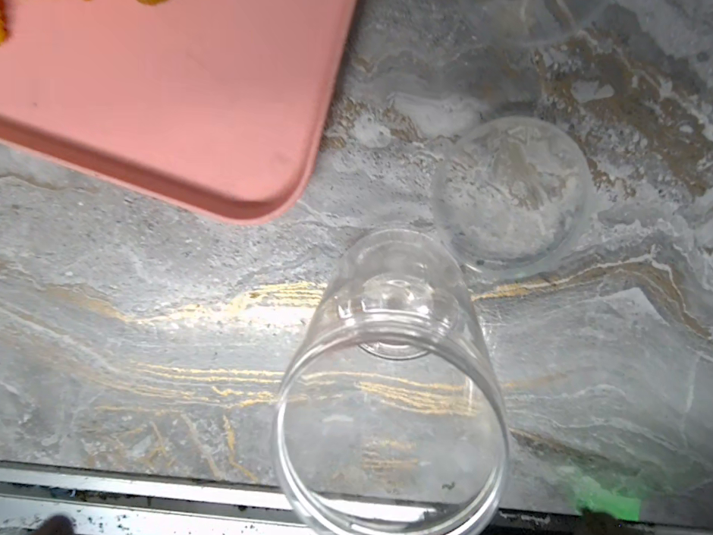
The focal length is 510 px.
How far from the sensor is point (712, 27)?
0.21 m

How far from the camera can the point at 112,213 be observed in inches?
9.90

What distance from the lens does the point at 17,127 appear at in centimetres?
24.2

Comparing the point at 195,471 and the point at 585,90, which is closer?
the point at 585,90

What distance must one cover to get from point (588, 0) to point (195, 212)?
0.19 meters

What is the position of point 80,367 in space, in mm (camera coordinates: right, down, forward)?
(-153, 51, 276)

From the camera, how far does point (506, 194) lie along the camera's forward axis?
229 millimetres

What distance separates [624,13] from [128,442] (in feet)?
1.02

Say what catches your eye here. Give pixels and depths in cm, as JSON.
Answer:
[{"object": "pink tray", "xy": [139, 102], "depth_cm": 23.4}, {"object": "empty upright jar", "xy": [389, 394], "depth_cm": 25.9}]

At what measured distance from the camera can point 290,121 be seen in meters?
0.23

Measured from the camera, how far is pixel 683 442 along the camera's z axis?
0.814 ft

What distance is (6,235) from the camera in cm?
26.1

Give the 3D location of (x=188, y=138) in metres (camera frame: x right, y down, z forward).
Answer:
(-0.080, -0.057, 0.236)

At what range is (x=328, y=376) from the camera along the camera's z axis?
0.26 m

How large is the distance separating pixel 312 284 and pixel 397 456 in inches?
3.75

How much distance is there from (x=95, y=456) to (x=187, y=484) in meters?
0.06

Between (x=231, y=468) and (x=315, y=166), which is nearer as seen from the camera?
(x=315, y=166)

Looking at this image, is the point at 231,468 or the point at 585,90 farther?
the point at 231,468
